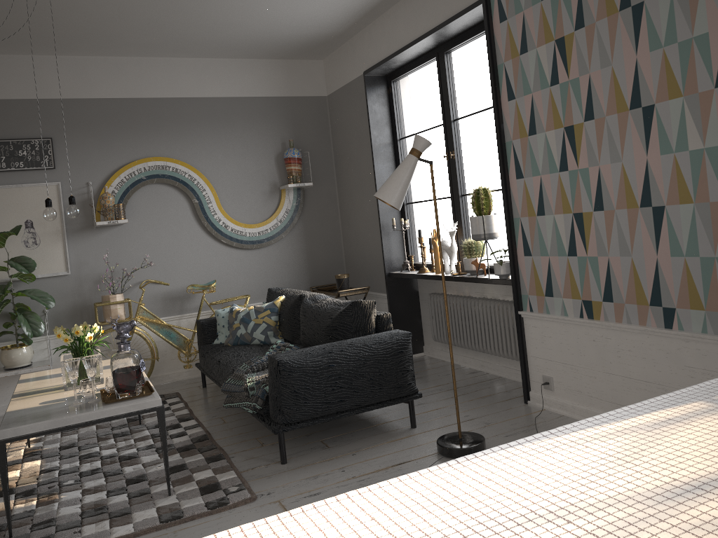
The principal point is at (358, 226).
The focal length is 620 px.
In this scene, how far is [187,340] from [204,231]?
1.04 metres

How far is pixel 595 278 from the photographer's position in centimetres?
340

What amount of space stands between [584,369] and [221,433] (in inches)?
90.2

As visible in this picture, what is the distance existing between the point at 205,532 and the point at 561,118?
2774mm

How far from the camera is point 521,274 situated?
3953mm

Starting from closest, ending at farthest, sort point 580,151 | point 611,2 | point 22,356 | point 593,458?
1. point 593,458
2. point 611,2
3. point 580,151
4. point 22,356

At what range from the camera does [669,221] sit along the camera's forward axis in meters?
2.94

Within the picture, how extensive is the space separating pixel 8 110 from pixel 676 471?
5627 millimetres

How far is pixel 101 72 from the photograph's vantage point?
5555 millimetres

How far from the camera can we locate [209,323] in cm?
523

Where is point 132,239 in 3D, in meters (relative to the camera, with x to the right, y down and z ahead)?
(-2.05, 0.11, 5.61)

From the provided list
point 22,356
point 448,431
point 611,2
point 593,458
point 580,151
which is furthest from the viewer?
point 22,356

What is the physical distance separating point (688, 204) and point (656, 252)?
11.7 inches

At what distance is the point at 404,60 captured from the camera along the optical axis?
521cm

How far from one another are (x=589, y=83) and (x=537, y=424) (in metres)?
1.94

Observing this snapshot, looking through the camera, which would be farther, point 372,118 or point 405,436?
point 372,118

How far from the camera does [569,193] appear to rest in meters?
3.51

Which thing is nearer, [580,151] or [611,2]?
[611,2]

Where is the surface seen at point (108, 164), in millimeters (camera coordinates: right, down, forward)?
(-2243, -552, 5551)

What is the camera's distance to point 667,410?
136cm

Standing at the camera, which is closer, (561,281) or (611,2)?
(611,2)

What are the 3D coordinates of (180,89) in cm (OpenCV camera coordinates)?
(-168, -130, 585)

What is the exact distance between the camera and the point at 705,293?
2.81 meters
